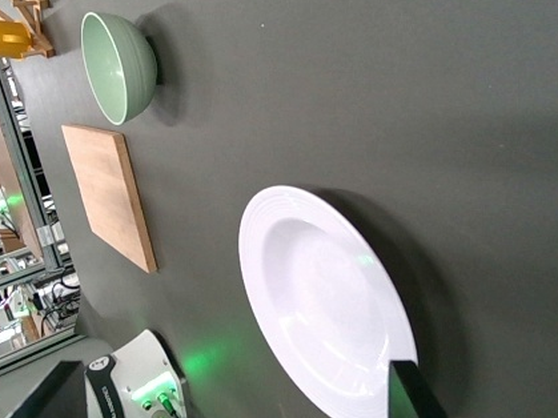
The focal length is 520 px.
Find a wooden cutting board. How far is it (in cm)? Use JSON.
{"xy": [99, 153], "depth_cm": 88.1}
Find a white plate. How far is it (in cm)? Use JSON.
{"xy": [326, 304], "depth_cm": 45.7}
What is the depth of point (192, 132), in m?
0.594
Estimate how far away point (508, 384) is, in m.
0.331
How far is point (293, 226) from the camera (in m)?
0.442
